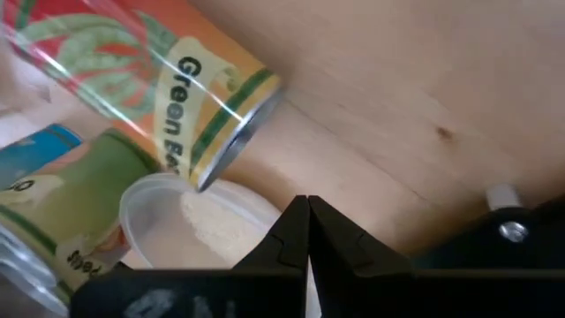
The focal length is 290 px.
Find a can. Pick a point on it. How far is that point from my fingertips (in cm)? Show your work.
Where the fingertips would meet: at (310, 206), depth ≈ 10.9 cm
Can: at (64, 244), depth ≈ 17.3 cm
Forward = object depth - fingertip depth = 17.3 - 10.9 = 6.4 cm
Right of the fingertips ≈ -14.5 cm
Down from the fingertips ≈ 3.5 cm
Total distance = sqrt(forward^2 + right^2 + down^2) = sqrt(6.4^2 + (-14.5)^2 + 3.5^2) = 16.2 cm
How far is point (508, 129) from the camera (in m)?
0.122
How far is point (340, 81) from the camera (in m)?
0.139
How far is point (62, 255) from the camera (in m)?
0.171
